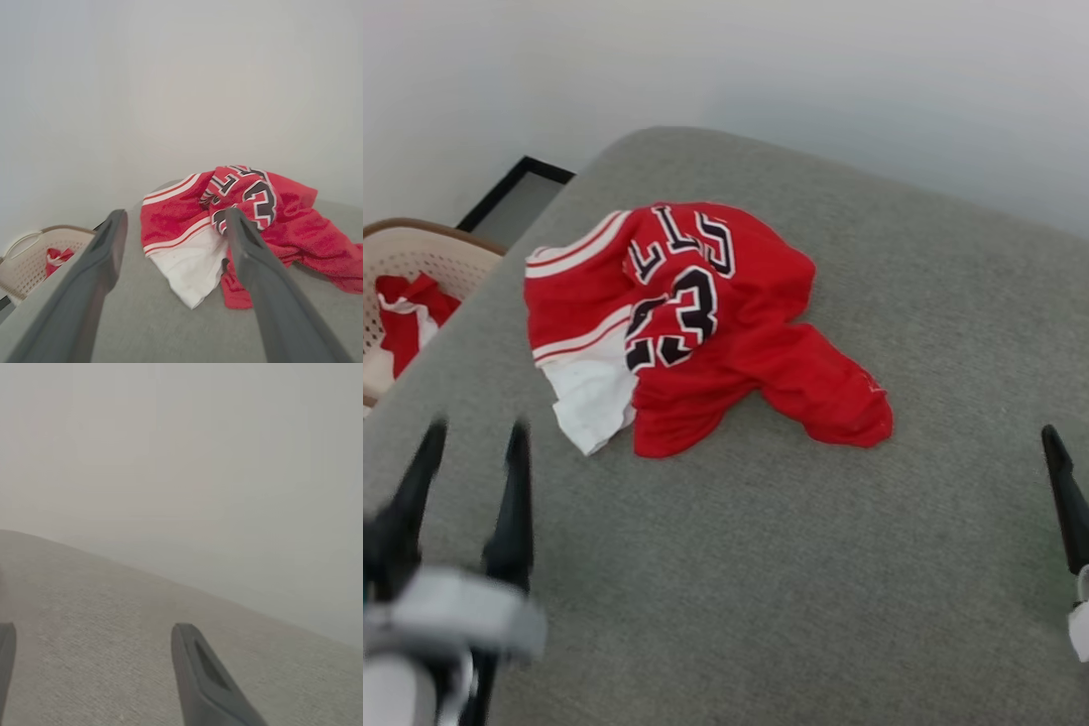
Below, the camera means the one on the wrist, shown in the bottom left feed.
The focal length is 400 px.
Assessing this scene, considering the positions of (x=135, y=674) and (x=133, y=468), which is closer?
(x=135, y=674)

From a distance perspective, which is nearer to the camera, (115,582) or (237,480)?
(115,582)

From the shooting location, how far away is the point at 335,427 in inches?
16.40

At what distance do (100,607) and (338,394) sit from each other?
0.289 m

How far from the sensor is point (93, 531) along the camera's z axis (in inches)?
23.95

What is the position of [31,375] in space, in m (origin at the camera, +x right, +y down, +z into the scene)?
(-0.223, -0.255, 0.578)

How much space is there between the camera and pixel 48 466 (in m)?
0.614

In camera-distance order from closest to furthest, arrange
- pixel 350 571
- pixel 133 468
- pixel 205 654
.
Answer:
pixel 205 654
pixel 350 571
pixel 133 468

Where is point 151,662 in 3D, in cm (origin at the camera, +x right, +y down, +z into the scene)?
(-2.1, 8.4, 28.3)

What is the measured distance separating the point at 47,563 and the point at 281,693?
266 millimetres

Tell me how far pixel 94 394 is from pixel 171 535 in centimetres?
21.7

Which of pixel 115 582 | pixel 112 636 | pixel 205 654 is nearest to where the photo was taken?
pixel 205 654

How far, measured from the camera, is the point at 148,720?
234 mm

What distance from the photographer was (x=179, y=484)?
514 millimetres

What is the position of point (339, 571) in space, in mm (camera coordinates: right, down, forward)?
(159, 29, 459)

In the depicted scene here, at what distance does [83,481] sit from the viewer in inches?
23.21

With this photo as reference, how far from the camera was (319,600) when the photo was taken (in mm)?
477

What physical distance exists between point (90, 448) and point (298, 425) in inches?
10.85

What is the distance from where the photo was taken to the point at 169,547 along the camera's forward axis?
552mm

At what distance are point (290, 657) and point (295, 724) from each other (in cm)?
6.7

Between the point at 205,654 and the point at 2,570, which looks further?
the point at 2,570

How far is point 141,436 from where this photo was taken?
52.0 cm

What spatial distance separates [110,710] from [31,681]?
2.29 inches
